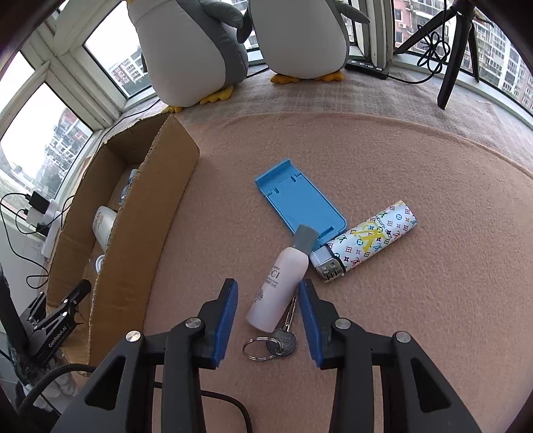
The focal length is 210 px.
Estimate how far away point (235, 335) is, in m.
0.131
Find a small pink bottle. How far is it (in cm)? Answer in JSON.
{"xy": [283, 279], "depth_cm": 11.8}
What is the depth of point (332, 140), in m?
0.172
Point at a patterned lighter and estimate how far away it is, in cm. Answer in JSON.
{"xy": [365, 243], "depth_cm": 12.1}
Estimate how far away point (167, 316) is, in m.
0.150
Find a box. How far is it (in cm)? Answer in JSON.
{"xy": [140, 213], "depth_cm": 14.2}
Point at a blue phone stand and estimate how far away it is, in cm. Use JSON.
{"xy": [300, 203], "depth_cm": 15.1}
